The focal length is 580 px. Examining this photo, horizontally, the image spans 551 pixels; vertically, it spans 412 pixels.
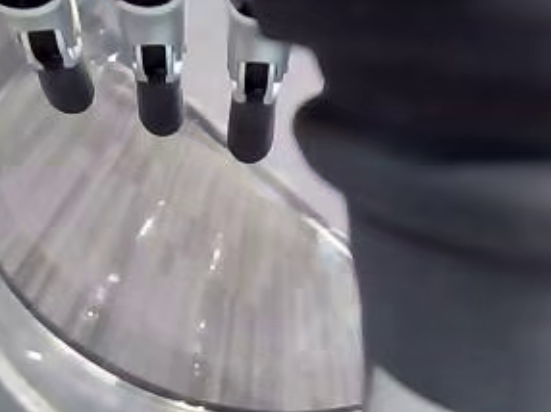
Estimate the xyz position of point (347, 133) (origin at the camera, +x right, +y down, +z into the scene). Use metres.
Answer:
(0.006, -0.006, 0.054)

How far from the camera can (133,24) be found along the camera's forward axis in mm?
140

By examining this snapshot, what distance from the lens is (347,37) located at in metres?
0.049

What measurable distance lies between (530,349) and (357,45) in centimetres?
3.1

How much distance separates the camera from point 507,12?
4.3 centimetres

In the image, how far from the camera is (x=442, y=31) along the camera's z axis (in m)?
0.045

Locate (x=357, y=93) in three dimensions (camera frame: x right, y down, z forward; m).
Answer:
(0.007, -0.010, 0.052)

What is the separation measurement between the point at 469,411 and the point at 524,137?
2.8cm

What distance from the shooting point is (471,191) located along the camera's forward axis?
0.163 feet

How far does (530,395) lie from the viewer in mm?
55

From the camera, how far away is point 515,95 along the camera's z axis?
45 millimetres

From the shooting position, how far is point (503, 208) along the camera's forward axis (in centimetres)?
4.9

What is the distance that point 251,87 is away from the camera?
0.578 ft

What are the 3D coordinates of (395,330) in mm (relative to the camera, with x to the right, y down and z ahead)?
(12, 13, 61)
